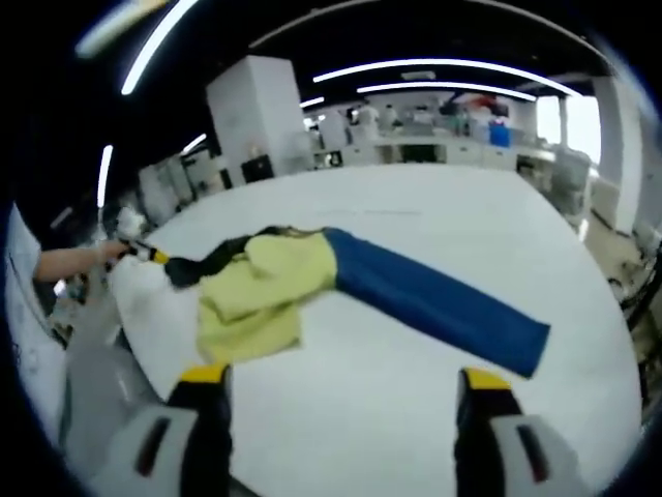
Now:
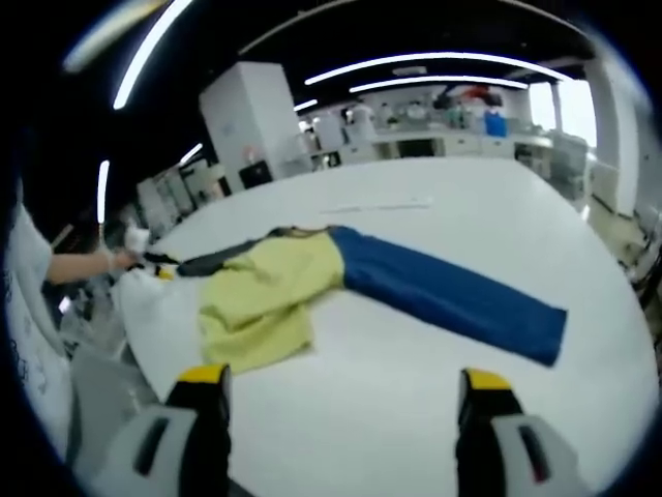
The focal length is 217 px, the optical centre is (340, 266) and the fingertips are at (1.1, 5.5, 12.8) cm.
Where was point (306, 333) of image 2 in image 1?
[298, 330]
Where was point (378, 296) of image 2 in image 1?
[367, 299]
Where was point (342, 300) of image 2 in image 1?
[334, 301]
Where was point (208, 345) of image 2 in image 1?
[204, 336]
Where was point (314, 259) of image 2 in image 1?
[309, 259]
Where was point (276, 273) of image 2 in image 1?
[272, 270]
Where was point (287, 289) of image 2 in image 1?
[281, 286]
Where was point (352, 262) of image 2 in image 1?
[345, 264]
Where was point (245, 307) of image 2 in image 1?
[241, 301]
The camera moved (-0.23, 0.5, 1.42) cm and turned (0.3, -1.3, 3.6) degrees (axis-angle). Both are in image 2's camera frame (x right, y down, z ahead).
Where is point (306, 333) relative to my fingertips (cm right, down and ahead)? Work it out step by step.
In image 1: (298, 330)
Lens distortion: small
With the camera's turn undone = (298, 330) rotated by (-0.3, 1.3, -3.6) degrees = (307, 333)
Disparity in x = 307 - 306 = 1 px, too small to triangulate
Estimated depth ≈ 25.2 cm
Right of the camera ≈ -4.1 cm
Down from the camera ≈ 8.1 cm
From the fingertips = (right, down, depth) - fingertips = (-4.1, 8.1, 25.2) - (1.1, 5.5, 12.8) = (-5.2, 2.6, 12.4) cm
Would the fingertips close on that exact spot? no
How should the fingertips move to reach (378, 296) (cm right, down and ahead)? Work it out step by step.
In image 1: (367, 299)
Lens distortion: small
With the camera's turn undone = (367, 299) rotated by (-0.3, 1.3, -3.6) degrees = (374, 298)
Disparity in x = 374 - 378 = -4 px, too small to triangulate
Estimated depth ≈ 28.3 cm
Right of the camera = (x - centre x) * depth / focal length = (378 - 340) * 28.3 / 217 = 5.0 cm
Down from the camera = (y - centre y) * depth / focal length = (296 - 266) * 28.3 / 217 = 3.9 cm
From the fingertips = (right, down, depth) - fingertips = (5.0, 3.9, 28.3) - (1.1, 5.5, 12.8) = (3.9, -1.6, 15.5) cm
Would the fingertips close on that exact spot? no
